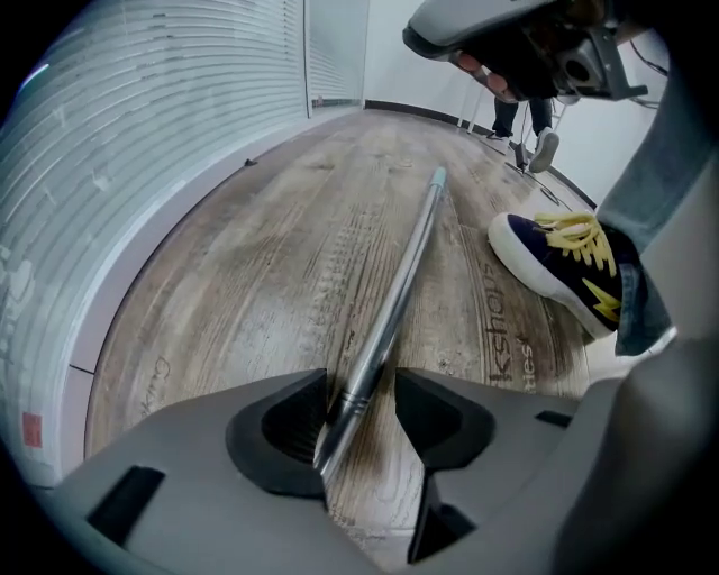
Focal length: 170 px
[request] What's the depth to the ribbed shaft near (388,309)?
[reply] About 141 millimeters.
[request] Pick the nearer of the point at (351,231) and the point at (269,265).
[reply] The point at (269,265).
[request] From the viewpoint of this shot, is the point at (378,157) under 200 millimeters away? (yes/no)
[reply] No.
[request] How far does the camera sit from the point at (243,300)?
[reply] About 138 millimeters.
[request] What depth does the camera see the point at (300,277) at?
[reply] About 155 millimeters.
